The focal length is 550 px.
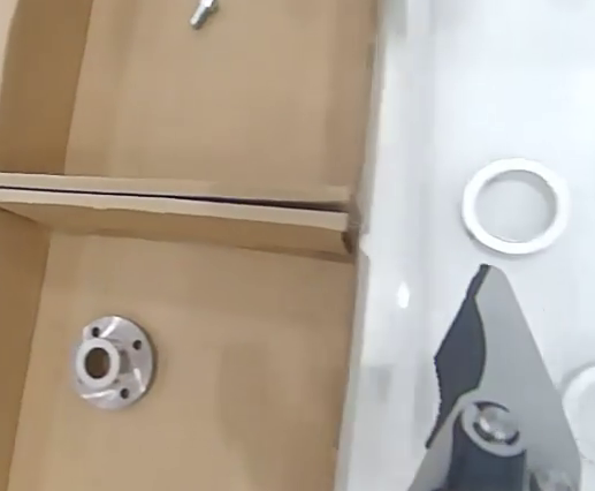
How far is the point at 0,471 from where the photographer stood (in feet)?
1.051

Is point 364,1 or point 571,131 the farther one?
point 364,1

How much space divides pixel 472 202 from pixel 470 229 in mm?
15

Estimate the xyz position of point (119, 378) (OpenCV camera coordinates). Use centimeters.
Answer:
(-10.3, 7.8, 31.0)

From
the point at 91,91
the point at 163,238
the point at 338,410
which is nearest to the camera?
the point at 338,410

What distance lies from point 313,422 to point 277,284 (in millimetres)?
77

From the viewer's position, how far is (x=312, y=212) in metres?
0.255

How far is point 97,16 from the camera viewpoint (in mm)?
372

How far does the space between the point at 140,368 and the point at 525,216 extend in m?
0.225

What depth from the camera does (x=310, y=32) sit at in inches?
13.37

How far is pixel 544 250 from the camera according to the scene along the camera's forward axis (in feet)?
0.987

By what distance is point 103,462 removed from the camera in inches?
12.53

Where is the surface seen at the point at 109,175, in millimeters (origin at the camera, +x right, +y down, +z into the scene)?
(-122, -46, 347)

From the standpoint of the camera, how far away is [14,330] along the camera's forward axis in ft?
1.067

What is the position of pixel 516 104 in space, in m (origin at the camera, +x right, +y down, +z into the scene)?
(0.115, -0.075, 0.316)

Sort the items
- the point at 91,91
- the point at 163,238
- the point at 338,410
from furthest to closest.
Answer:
the point at 91,91 → the point at 163,238 → the point at 338,410

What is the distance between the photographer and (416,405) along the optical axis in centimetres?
29.8

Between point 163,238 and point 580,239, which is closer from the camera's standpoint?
point 580,239

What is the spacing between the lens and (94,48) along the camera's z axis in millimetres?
368

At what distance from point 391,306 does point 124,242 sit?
6.47 inches

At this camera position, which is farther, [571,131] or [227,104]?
[227,104]

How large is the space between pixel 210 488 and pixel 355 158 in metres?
0.202

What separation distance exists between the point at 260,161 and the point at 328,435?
158mm
